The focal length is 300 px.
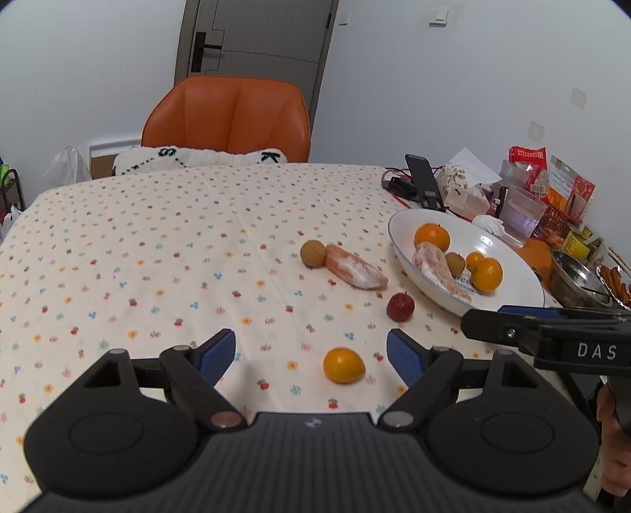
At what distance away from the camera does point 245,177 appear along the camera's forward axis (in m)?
0.453

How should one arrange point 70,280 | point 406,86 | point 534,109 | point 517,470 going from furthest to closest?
point 406,86 → point 534,109 → point 70,280 → point 517,470

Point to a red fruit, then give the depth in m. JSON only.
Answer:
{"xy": [400, 307], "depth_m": 0.239}

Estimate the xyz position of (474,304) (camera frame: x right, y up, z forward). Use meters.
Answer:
(0.173, -0.044, 0.278)

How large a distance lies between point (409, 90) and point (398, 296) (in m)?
1.177

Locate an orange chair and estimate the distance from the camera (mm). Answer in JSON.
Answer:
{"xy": [229, 118], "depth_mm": 744}

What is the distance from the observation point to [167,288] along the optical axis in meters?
0.226

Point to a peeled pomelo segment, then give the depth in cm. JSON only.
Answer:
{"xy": [357, 268], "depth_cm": 26.8}

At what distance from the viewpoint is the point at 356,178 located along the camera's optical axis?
0.526 m

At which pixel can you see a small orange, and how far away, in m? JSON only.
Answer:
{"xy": [344, 365], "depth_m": 0.179}

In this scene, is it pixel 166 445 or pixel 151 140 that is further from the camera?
pixel 151 140

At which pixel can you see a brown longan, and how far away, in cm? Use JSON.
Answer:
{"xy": [314, 255], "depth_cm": 27.8}

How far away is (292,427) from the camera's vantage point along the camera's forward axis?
0.182 feet

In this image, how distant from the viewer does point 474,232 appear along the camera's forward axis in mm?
364

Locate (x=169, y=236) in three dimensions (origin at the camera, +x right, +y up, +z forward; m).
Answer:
(-0.152, 0.028, 0.285)

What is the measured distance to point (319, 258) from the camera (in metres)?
0.280

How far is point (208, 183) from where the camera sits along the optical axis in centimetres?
41.1

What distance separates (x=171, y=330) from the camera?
0.193 m

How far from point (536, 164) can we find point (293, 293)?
71.6 centimetres

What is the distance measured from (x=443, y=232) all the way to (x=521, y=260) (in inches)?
4.95

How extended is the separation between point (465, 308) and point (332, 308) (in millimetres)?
116

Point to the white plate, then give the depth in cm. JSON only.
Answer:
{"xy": [513, 253], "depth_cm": 33.0}

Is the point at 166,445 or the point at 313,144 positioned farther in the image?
the point at 313,144
